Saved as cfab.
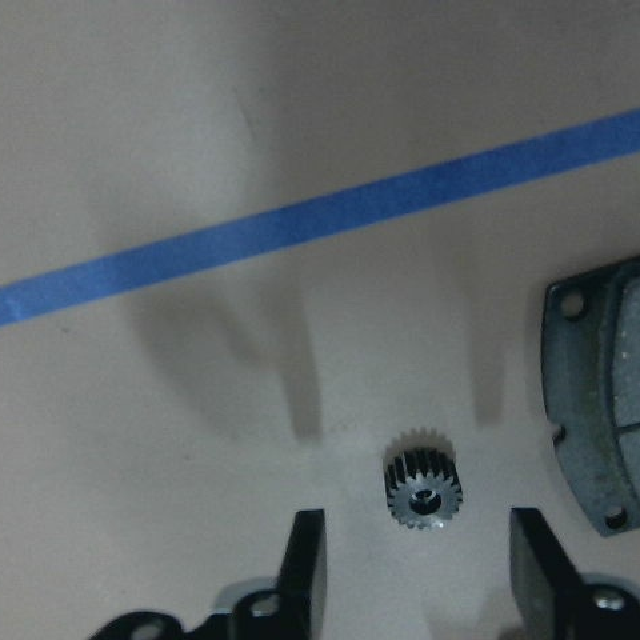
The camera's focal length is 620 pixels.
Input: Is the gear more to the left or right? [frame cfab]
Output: Right.
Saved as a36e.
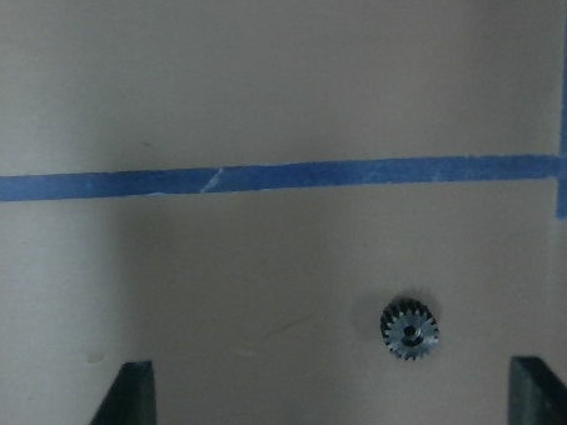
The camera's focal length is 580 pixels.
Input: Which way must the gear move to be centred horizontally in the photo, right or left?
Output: Left.
